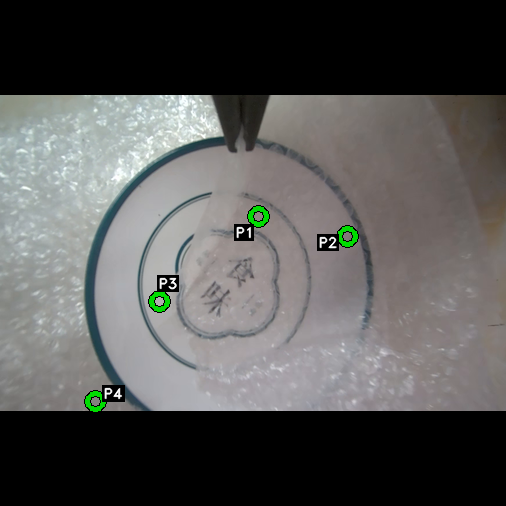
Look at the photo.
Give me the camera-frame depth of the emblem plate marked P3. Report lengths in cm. 12.9
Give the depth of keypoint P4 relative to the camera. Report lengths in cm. 12.7
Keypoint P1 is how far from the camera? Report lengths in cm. 14.1
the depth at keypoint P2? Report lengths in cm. 14.9
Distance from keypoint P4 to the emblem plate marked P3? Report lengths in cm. 7.6
